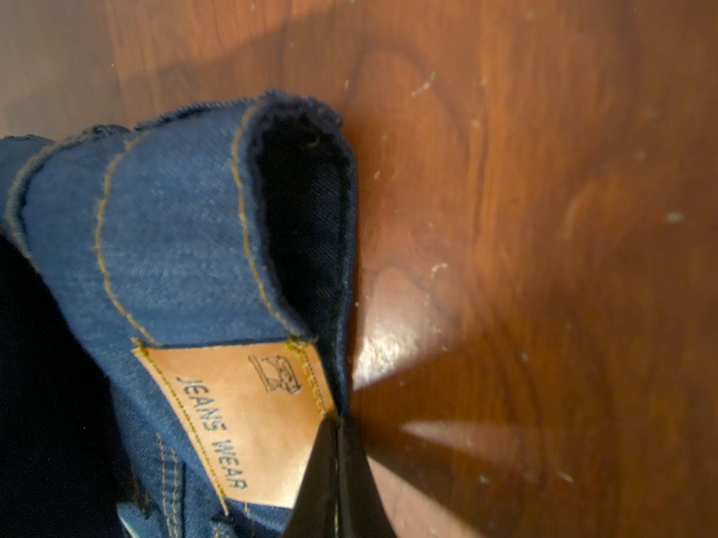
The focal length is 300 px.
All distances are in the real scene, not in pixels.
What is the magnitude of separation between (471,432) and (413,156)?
0.201ft

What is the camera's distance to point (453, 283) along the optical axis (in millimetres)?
68

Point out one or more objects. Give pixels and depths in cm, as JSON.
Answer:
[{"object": "waistband", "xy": [179, 242], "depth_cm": 6.6}]

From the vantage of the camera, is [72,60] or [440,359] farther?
[72,60]

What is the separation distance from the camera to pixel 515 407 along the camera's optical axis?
67 mm

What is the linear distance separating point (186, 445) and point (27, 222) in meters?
0.085

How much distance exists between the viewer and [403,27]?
0.197ft

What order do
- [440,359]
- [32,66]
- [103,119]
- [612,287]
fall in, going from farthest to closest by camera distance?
[32,66] > [103,119] > [440,359] > [612,287]

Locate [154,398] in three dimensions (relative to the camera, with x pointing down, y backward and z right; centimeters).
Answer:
(4.3, -10.3, -7.3)

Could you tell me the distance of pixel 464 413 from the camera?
7.4cm

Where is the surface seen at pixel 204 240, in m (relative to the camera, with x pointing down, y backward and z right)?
(-0.006, -0.065, -0.035)

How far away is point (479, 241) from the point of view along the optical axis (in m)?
0.063

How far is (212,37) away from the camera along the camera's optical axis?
87mm

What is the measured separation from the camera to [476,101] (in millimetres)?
57

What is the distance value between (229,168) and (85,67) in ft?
0.492

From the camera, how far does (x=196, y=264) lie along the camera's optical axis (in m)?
0.068

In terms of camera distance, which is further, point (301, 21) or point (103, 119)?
point (103, 119)

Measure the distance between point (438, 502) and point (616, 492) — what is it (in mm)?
41
